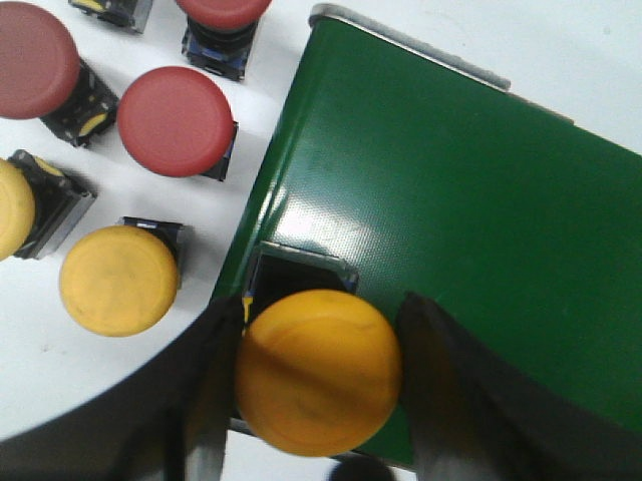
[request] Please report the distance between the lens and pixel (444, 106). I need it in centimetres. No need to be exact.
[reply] That's 19 cm.
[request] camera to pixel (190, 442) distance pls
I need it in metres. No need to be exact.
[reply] The camera is 0.08 m from pixel (190, 442).
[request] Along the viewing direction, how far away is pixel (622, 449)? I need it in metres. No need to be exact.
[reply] Pixel (622, 449) sits about 0.06 m away.
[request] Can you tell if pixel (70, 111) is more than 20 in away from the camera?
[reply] No
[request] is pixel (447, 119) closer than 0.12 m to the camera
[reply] No
